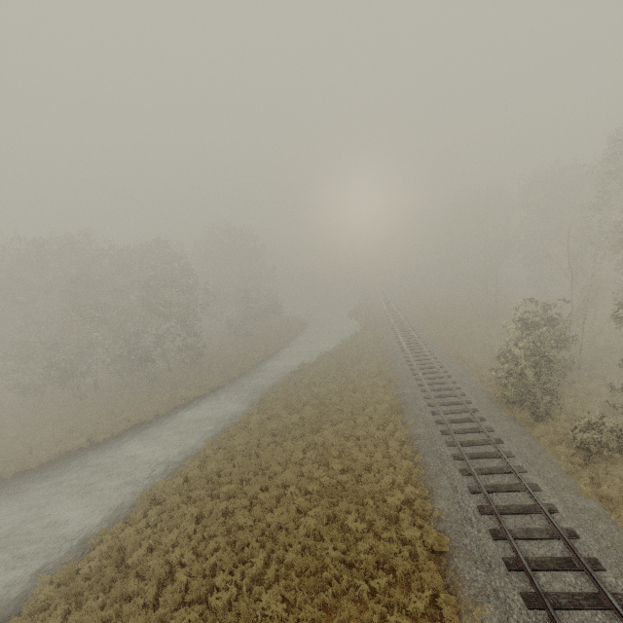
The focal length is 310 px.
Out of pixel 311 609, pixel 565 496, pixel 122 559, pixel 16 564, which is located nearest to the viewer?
pixel 311 609

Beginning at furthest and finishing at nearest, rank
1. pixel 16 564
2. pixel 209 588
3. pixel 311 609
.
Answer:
1. pixel 16 564
2. pixel 209 588
3. pixel 311 609

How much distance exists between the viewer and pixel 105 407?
28156 millimetres

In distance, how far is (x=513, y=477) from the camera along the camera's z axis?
12.4 m

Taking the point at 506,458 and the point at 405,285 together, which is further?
the point at 405,285

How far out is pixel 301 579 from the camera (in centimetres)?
1034

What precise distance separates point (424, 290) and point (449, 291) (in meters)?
15.4

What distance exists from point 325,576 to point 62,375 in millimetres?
27561

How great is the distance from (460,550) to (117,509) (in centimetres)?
1544

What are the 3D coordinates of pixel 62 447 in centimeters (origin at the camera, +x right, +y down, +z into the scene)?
(-1692, 924, 2119)

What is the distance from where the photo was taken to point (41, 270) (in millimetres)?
28938

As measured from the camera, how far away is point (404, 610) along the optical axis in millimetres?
8742

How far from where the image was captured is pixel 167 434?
72.8 ft

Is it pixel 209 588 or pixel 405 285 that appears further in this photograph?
pixel 405 285

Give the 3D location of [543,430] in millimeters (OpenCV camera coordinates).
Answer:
(11273, 5790, 15125)

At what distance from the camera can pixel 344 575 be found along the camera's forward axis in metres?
9.86

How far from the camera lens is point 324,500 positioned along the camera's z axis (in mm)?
13312

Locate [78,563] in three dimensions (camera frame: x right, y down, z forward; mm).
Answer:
(-9338, 10079, 12477)

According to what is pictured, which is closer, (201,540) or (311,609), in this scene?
(311,609)

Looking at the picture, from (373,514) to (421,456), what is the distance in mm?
3804

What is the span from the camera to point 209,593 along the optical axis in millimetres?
10445
